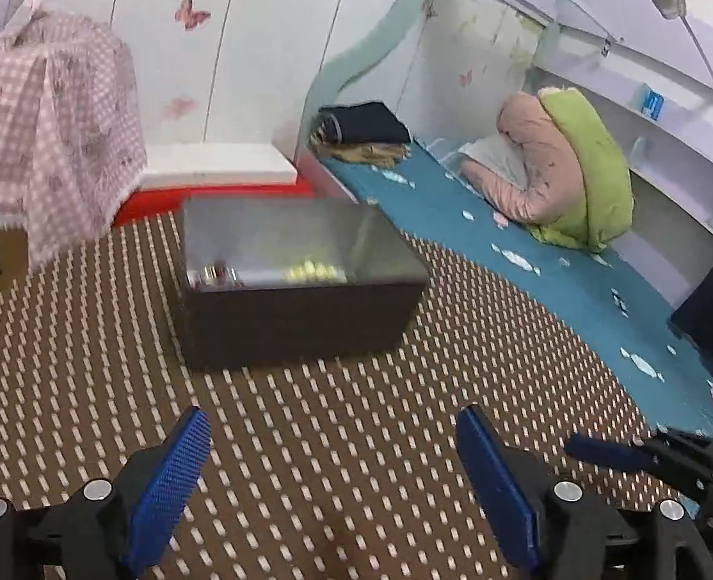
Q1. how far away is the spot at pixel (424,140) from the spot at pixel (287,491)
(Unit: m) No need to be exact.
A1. approx 1.86 metres

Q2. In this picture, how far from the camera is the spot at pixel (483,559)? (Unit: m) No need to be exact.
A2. 0.17 metres or so.

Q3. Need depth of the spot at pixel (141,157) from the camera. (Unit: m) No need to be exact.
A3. Roughly 1.05 metres from the viewpoint.

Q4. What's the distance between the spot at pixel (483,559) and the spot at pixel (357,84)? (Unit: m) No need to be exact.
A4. My estimate is 1.65 metres.

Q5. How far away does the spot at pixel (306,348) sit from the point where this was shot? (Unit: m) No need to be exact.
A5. Maybe 0.24 metres.

